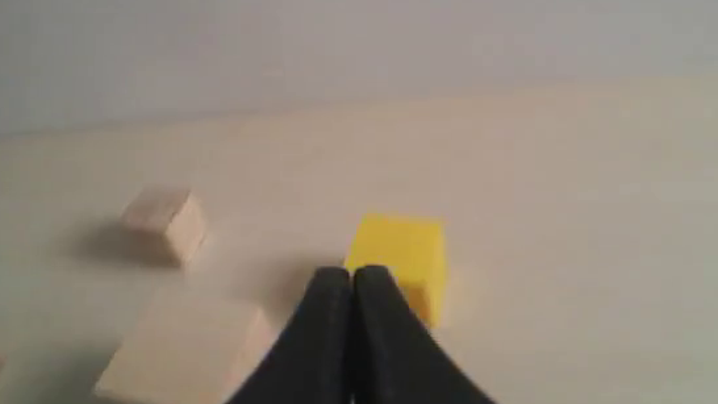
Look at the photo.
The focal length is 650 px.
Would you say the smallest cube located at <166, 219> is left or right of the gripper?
left

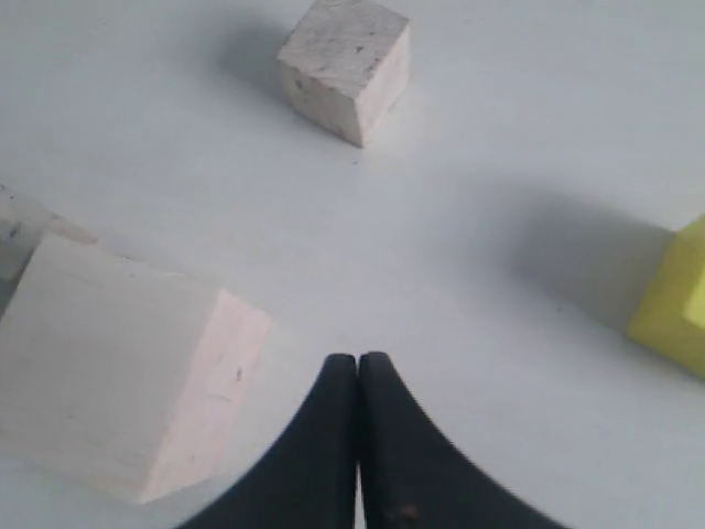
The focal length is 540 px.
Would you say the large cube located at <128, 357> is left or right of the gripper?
left

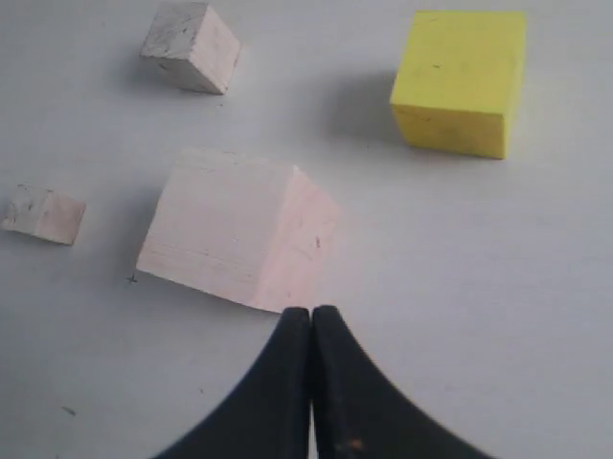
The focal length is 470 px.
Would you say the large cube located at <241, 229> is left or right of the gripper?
left

